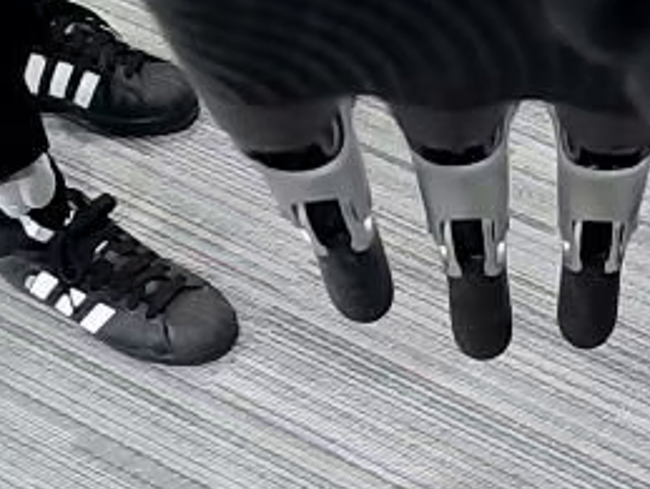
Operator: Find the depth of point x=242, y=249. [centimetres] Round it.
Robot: 78 cm
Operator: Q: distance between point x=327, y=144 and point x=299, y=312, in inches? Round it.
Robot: 24 in
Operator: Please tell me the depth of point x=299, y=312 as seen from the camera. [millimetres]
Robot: 726 mm
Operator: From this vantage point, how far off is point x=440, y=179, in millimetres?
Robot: 144 mm
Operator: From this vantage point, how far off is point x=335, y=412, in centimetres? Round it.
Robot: 66 cm
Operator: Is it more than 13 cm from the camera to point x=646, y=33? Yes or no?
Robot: no
